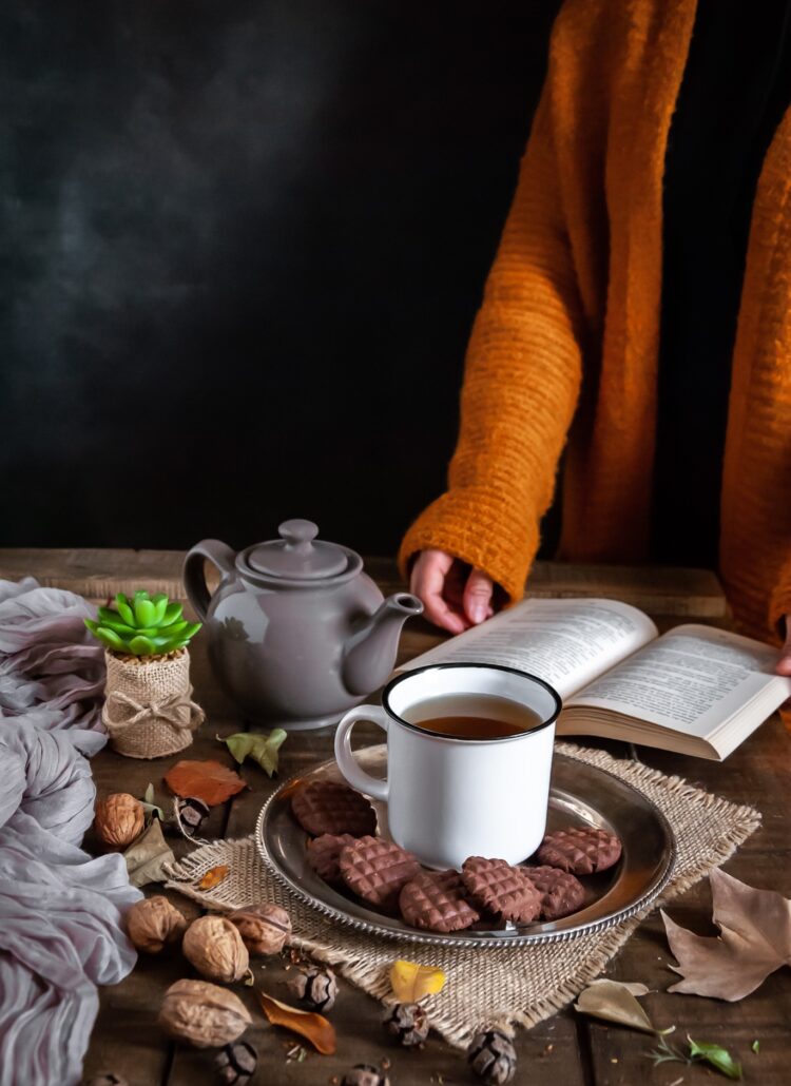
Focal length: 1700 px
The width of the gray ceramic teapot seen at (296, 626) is 12.9 centimetres.
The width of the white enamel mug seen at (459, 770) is 9.8 centimetres.
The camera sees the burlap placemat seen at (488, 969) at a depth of 74.8 centimetres.
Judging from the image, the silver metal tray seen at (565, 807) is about 19.6 centimetres long.
